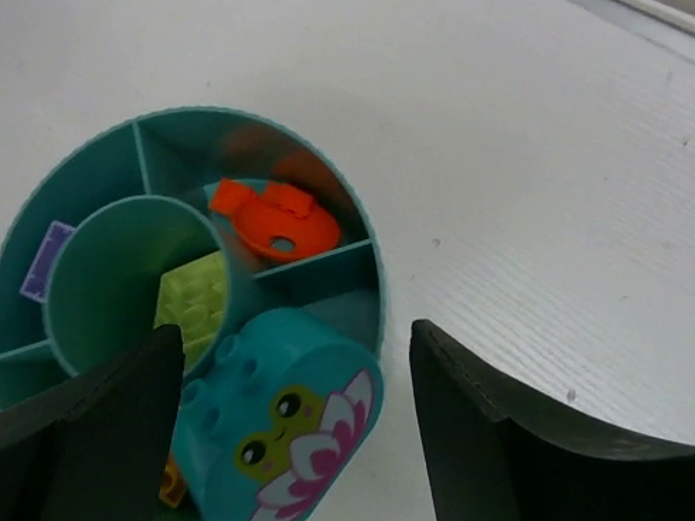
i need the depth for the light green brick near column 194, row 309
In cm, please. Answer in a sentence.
The z-distance from the camera to the light green brick near column 194, row 309 is 20.4 cm.

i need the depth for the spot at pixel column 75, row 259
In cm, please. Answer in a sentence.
The z-distance from the camera to the spot at pixel column 75, row 259 is 18.0 cm.

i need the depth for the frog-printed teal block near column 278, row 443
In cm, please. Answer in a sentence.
The z-distance from the camera to the frog-printed teal block near column 278, row 443 is 14.7 cm.

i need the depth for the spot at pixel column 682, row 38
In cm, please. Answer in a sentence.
The z-distance from the camera to the spot at pixel column 682, row 38 is 29.5 cm.

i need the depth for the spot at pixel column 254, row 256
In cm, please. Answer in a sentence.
The z-distance from the camera to the spot at pixel column 254, row 256 is 21.0 cm.

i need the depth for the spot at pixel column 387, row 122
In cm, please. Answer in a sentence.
The z-distance from the camera to the spot at pixel column 387, row 122 is 29.8 cm.

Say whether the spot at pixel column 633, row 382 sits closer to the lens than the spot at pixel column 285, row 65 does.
Yep

